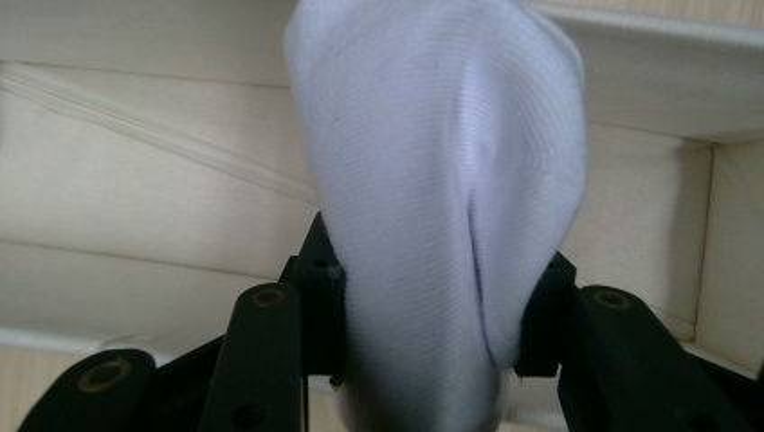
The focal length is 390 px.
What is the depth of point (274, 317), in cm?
6.8
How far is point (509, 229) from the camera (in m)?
0.074
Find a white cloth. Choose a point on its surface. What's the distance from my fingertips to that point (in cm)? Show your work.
Where the fingertips would meet: pixel (415, 242), depth ~ 11.4 cm
White cloth: pixel (438, 83), depth ~ 7.1 cm
Ahead = object depth - fingertip depth = 7.1 - 11.4 = -4.3 cm
Right of the fingertips ~ 0.1 cm
Down from the fingertips ~ -3.2 cm
Total distance = sqrt(ahead**2 + right**2 + down**2) = sqrt((-4.3)**2 + 0.1**2 + (-3.2)**2) = 5.4 cm
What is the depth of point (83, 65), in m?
0.198
